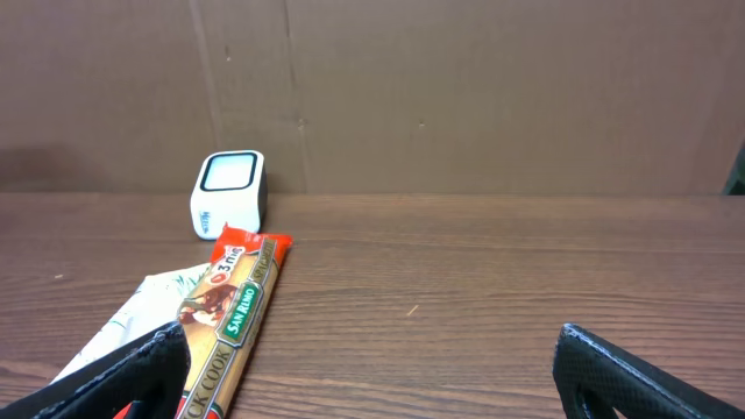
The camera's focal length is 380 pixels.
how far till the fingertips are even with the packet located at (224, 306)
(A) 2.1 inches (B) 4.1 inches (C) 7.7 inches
C
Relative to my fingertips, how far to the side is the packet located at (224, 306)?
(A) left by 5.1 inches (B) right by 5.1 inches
A
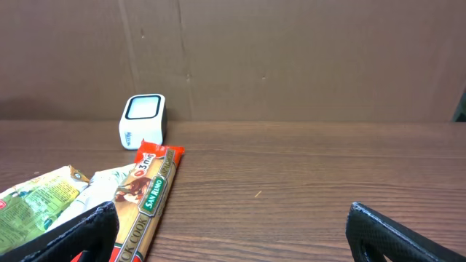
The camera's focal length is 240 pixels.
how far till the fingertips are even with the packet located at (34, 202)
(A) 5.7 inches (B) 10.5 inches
A
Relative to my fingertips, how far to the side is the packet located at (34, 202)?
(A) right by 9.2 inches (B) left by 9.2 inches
B
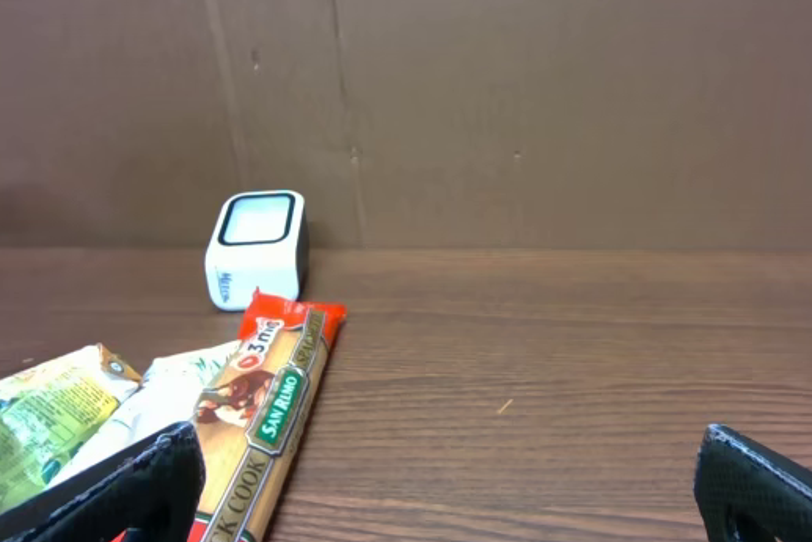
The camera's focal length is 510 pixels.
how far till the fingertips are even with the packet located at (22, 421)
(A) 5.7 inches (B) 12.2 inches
A
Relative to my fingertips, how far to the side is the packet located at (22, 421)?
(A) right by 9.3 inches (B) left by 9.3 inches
B
